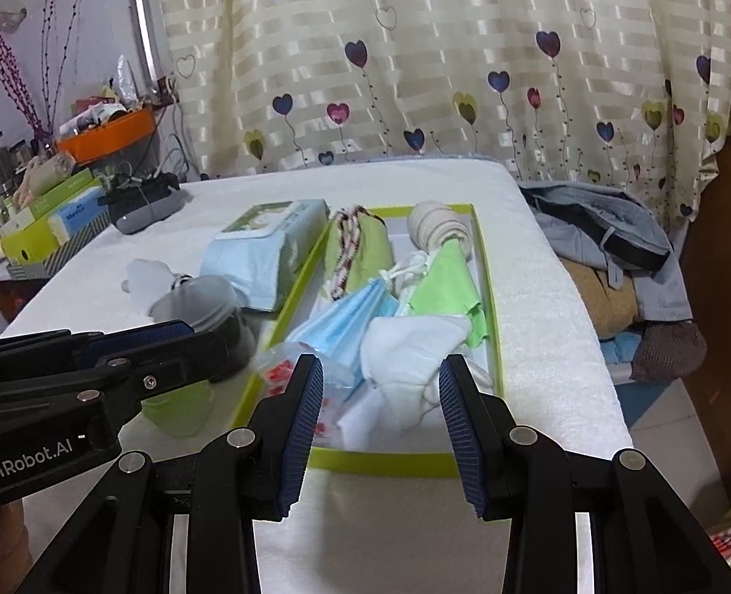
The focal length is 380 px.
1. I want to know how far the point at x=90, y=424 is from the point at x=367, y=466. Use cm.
14.9 cm
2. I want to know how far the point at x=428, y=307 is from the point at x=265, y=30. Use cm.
71.7 cm
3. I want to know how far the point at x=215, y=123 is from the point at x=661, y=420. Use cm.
136.7 cm
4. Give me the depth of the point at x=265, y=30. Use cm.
62.1 cm
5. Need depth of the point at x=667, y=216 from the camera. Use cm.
76.1 cm
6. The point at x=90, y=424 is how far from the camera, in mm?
74 mm
